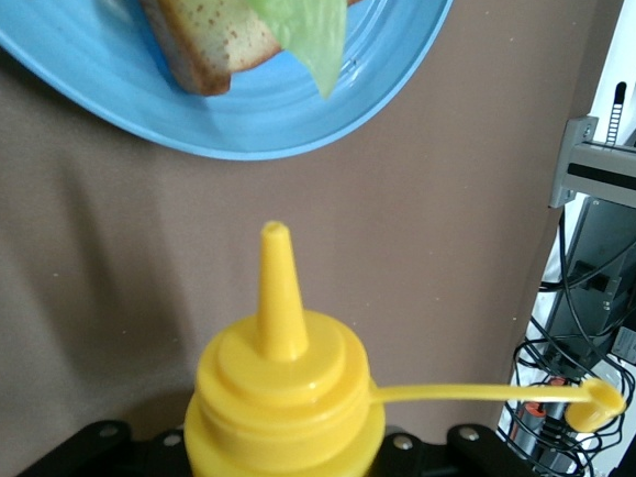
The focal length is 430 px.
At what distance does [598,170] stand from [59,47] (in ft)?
1.28

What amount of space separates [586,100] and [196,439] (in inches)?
16.57

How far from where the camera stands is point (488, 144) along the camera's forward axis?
30.0 cm

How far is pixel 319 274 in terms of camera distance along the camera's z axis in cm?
24.0

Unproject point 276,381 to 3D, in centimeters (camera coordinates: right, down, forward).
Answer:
(-0.9, 2.9, 8.6)

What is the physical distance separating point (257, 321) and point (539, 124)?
32.9 cm

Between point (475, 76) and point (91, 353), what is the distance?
0.26 meters

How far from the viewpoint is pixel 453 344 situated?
0.38m

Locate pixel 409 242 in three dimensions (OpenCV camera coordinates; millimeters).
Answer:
(61, 3, 283)

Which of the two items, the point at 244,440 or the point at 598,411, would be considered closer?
the point at 244,440

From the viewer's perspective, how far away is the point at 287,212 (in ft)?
0.69

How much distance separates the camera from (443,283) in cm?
33.1

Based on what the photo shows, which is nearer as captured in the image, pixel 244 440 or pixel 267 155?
pixel 244 440

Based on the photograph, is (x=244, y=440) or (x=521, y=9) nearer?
(x=244, y=440)

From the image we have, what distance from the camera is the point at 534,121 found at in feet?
1.08

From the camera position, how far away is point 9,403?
0.16 meters

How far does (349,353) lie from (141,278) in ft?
0.36

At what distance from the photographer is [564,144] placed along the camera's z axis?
14.51 inches

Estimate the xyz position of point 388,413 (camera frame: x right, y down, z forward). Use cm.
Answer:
(2.2, 5.4, 13.0)

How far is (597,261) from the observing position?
47.5cm

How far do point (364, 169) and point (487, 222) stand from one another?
0.511 ft

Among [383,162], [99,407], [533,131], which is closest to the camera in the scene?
[99,407]

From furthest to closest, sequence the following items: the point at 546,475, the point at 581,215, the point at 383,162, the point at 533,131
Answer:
the point at 546,475, the point at 581,215, the point at 533,131, the point at 383,162
